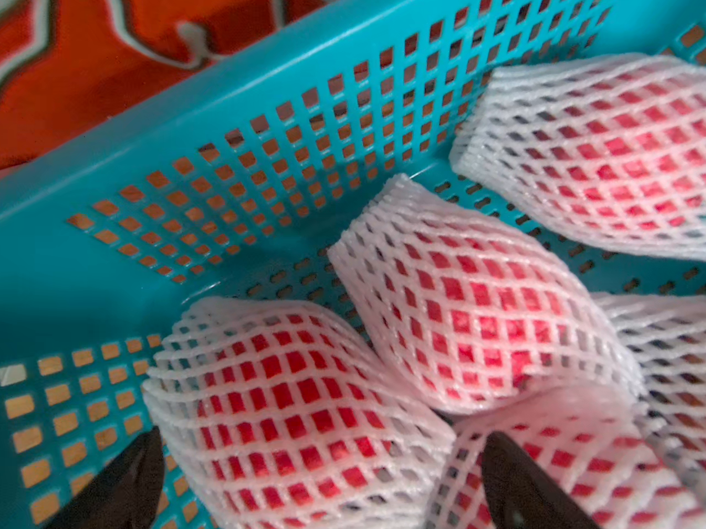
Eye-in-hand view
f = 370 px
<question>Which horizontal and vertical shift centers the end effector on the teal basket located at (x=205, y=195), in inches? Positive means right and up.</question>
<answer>-2.0, +1.3</answer>
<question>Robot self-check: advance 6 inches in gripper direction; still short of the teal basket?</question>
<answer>no</answer>
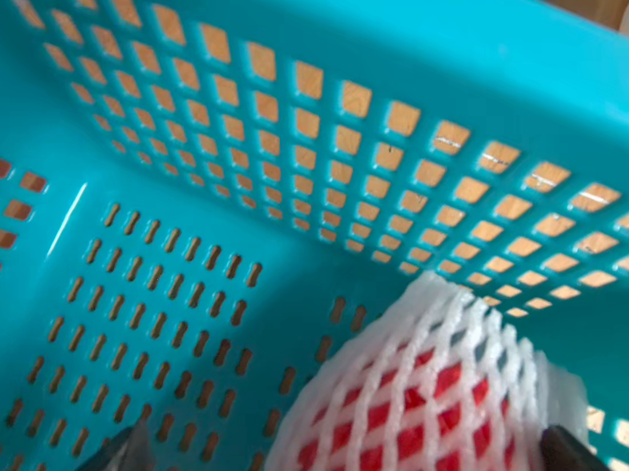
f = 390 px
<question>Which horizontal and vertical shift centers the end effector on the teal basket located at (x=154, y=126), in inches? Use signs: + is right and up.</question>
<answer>-2.6, +2.3</answer>
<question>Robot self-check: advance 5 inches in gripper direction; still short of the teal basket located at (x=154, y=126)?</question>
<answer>no</answer>
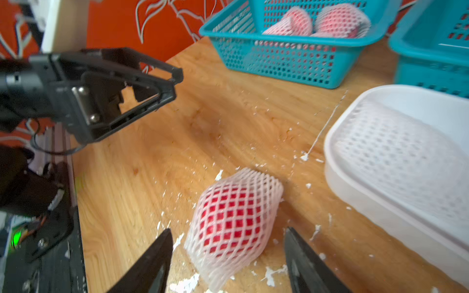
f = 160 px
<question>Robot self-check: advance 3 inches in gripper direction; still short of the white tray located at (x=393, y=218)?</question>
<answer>no</answer>
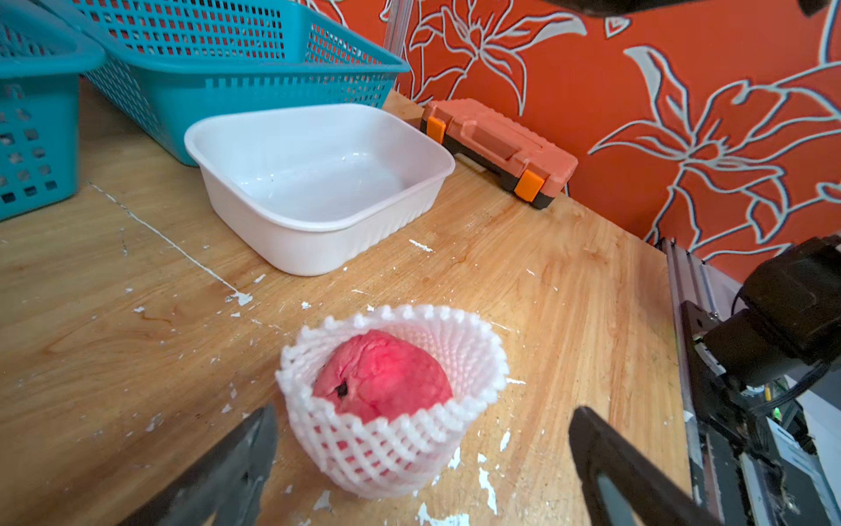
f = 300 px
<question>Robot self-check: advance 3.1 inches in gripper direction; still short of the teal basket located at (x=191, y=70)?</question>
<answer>yes</answer>
